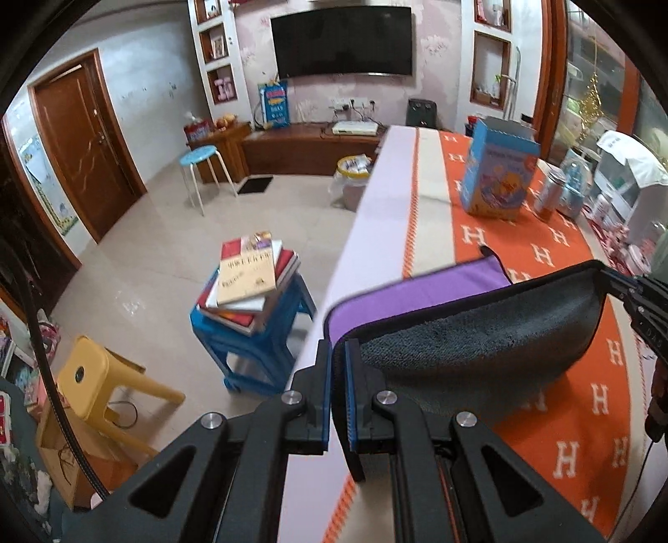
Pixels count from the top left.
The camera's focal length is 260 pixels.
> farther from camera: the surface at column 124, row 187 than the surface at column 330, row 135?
yes
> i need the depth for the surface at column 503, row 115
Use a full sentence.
The camera sees the surface at column 503, row 115 at a depth of 4.3 feet.
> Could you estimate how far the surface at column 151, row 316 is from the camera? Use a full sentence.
The camera sees the surface at column 151, row 316 at a depth of 4.2 feet.
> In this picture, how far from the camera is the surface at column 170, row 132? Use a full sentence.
In this image, the depth of the surface at column 170, row 132 is roughly 8.2 feet.
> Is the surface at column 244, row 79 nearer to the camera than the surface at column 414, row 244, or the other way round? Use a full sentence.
Depth-wise, of the surface at column 414, row 244 and the surface at column 244, row 79, the nearer is the surface at column 414, row 244.
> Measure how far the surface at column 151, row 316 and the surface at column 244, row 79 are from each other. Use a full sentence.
Measured in 3D, the distance from the surface at column 151, row 316 to the surface at column 244, row 79 is 7.0 feet.
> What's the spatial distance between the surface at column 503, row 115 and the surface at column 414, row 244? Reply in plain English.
Straight-line distance, the surface at column 503, row 115 to the surface at column 414, row 244: 6.4 feet.
